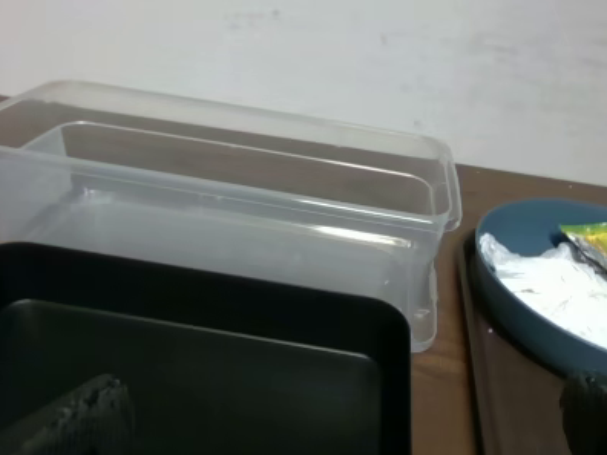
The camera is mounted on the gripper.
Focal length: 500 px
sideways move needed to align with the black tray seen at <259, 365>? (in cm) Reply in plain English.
The lateral offset of the black tray seen at <259, 365> from the gripper fingertips is 5.2 centimetres to the left.
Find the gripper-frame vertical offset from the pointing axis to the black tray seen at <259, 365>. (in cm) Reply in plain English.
The up/down offset of the black tray seen at <259, 365> from the tool axis, in the end effector's frame, is 14.3 centimetres down.
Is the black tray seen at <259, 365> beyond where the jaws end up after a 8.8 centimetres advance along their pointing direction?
Yes
